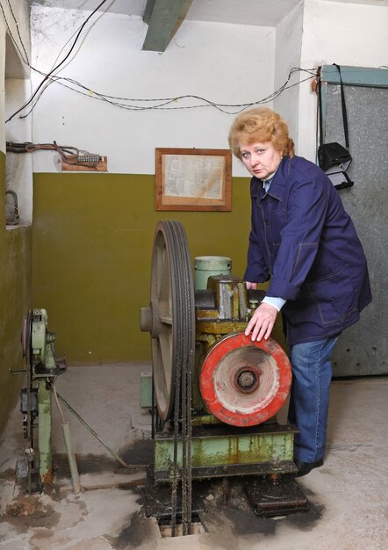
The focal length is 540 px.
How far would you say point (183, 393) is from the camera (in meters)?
2.00

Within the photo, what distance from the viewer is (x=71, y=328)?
4.12 m

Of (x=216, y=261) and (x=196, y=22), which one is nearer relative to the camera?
(x=216, y=261)

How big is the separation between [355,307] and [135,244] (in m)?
2.10

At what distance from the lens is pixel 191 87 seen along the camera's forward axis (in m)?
4.11

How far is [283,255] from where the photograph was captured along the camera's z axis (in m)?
2.09

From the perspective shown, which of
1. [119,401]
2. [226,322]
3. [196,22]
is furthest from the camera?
[196,22]

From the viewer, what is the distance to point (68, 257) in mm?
4066

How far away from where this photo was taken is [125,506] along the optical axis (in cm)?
224

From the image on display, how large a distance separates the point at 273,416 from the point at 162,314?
2.10ft

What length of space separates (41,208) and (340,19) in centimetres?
248

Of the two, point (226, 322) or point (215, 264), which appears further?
point (215, 264)

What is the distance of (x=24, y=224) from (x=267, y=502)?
2.56 meters

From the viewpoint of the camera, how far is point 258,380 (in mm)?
2107

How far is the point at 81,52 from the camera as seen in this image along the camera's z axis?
392 centimetres

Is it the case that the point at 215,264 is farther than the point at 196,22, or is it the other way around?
the point at 196,22

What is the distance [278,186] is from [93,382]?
2180mm

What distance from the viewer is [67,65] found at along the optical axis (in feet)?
12.8

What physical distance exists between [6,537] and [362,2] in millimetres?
3794

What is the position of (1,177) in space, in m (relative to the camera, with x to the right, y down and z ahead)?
(-0.99, -0.50, 2.80)

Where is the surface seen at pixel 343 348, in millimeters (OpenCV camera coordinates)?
(1077, 527, 3908)

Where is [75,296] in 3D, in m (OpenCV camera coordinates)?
(-0.89, 0.16, 4.11)

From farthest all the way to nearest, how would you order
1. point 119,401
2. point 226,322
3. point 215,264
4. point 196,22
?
point 196,22
point 119,401
point 215,264
point 226,322
